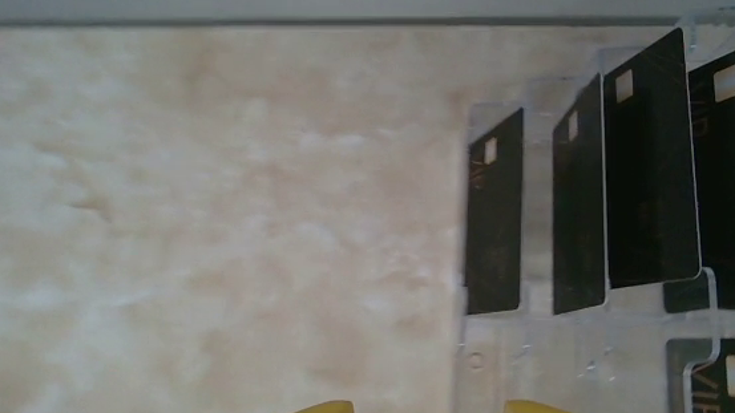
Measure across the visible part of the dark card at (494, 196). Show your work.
Actual size ≈ 8.5 cm
Edges: (492, 311), (496, 126)
Size in the image = √((496 − 492)² + (311 − 126)²) = 185 px
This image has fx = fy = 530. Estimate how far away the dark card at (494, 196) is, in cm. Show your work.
Distance from the camera = focal length × actual size ÷ size in the image = 530 × 8.5 ÷ 185 = 24.4 cm
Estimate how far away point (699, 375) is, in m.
0.157
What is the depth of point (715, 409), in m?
0.151
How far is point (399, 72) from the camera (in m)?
0.286
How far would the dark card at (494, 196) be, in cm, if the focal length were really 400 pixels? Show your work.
Distance from the camera = focal length × actual size ÷ size in the image = 400 × 8.5 ÷ 185 = 18.4 cm
